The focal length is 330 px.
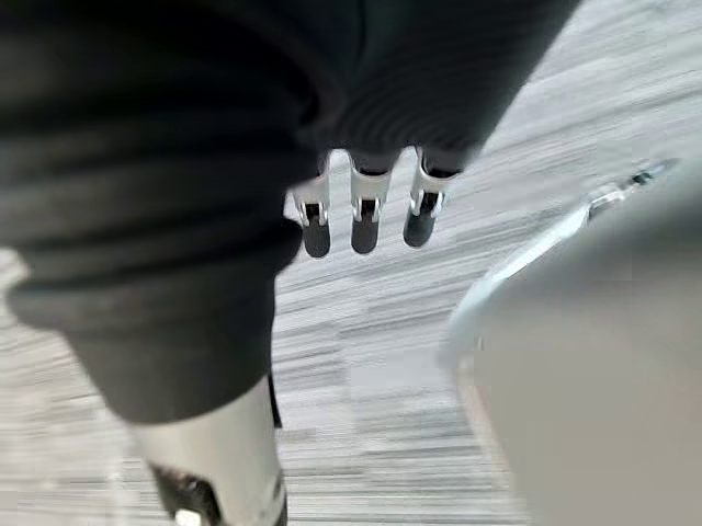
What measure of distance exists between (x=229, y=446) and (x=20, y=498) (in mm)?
1361

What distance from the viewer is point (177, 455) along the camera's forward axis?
6.1 centimetres

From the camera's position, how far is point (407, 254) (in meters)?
0.593

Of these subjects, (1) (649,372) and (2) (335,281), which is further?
(2) (335,281)

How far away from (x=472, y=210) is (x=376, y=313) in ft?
0.793

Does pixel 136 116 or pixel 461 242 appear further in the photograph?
pixel 461 242

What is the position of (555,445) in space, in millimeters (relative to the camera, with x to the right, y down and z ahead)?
(128, 101, 200)

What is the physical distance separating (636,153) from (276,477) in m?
0.617

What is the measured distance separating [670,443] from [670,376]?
3.6 cm

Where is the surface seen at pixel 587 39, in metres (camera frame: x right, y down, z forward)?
(0.355, -0.346, 0.475)

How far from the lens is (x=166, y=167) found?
45mm

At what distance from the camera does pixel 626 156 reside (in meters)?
0.466

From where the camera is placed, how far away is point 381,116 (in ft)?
0.229

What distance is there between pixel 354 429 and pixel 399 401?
0.344 ft

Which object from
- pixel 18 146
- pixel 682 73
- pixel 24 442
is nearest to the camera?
pixel 18 146

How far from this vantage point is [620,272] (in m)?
0.183

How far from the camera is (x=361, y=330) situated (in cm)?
62.1

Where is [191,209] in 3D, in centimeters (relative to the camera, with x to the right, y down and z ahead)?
(-2.2, -1.0, 4.8)

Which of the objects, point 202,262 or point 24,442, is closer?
point 202,262

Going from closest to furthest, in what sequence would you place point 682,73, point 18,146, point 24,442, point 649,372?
1. point 18,146
2. point 649,372
3. point 682,73
4. point 24,442

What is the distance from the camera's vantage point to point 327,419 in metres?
0.641

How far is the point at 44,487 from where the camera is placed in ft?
2.847
